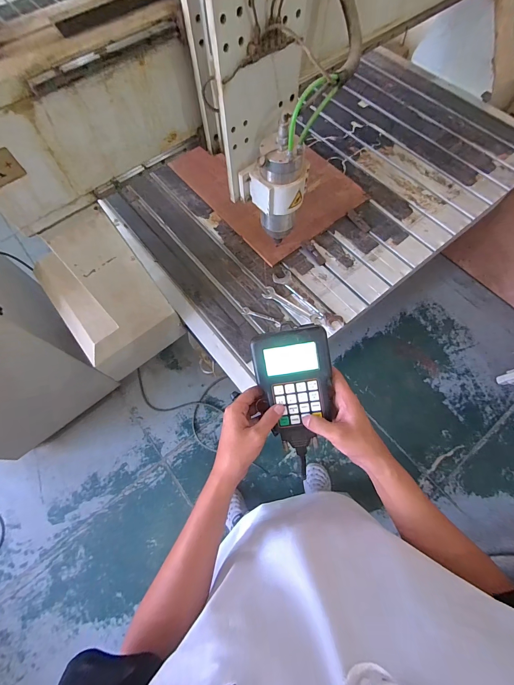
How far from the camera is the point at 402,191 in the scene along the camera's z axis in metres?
1.058

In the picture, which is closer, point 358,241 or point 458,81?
point 358,241

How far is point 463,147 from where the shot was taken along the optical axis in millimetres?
1137

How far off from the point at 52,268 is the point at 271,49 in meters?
0.755

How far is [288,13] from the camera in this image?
1.742ft

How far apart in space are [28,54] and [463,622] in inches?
34.42

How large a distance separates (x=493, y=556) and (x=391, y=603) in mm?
1438

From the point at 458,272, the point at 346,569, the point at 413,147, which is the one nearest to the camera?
the point at 346,569

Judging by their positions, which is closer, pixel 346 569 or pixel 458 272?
pixel 346 569

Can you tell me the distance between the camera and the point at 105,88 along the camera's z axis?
536 millimetres

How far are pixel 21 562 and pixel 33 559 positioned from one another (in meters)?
0.056

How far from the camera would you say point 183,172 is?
1103 millimetres

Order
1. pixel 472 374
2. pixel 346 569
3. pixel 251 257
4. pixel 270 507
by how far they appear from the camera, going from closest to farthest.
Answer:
pixel 346 569
pixel 270 507
pixel 251 257
pixel 472 374

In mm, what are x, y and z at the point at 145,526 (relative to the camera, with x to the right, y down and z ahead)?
(-493, 815, 1346)

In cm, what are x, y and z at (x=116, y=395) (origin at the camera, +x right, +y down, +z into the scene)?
(-71.7, 27.1, 155.0)

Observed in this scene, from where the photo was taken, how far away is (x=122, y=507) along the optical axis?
1.387 m

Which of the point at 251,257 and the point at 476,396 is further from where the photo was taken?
the point at 476,396

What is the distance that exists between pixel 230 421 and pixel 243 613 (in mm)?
197

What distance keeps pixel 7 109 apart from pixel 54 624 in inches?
69.41

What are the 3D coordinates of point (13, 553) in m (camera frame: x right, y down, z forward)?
(-1.062, 0.919, 1.325)

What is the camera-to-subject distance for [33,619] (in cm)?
125.3

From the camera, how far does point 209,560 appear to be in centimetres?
38.8

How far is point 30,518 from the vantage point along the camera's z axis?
1367 mm
